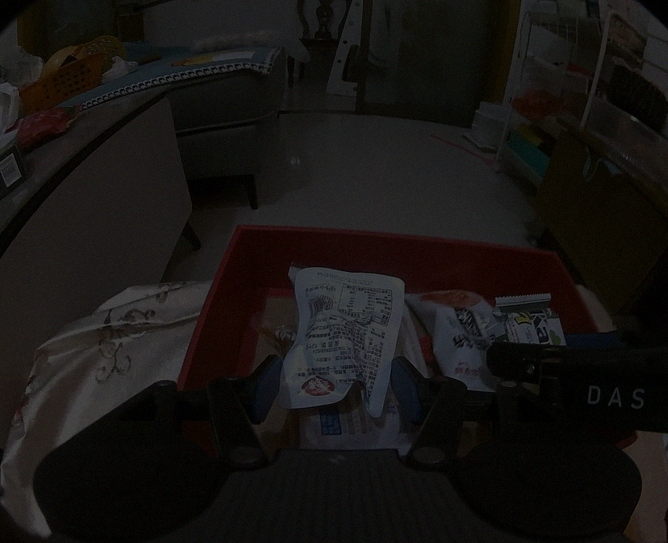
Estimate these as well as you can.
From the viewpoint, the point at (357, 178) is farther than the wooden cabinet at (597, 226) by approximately 45.9 centimetres.
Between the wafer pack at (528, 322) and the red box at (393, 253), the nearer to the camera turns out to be the wafer pack.
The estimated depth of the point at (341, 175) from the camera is 94.4 centimetres.
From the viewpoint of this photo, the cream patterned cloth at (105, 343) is 20.8 centimetres away.
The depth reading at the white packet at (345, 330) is 15.1 centimetres.
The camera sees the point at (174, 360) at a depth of 21.1 centimetres.
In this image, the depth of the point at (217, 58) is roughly 49.5 centimetres.
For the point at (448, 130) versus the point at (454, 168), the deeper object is the point at (448, 130).
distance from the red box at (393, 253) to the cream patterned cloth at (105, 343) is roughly 25.2 centimetres
